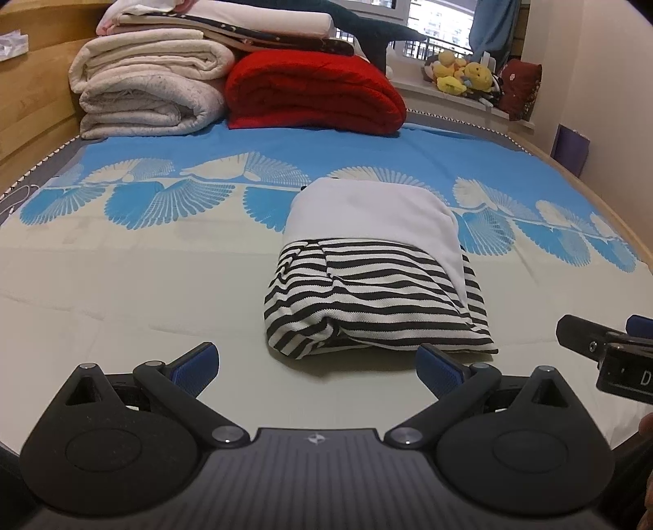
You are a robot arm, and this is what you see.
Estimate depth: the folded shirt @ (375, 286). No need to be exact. approx. 29 cm
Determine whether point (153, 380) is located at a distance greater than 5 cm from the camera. yes
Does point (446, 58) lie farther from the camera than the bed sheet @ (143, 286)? yes
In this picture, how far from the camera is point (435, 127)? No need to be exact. approx. 113 cm
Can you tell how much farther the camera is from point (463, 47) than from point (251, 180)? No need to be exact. approx. 103 cm
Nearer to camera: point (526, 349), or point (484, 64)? point (526, 349)
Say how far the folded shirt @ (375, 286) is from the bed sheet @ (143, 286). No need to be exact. approx. 30 cm
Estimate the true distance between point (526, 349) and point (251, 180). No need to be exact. approx. 58 cm
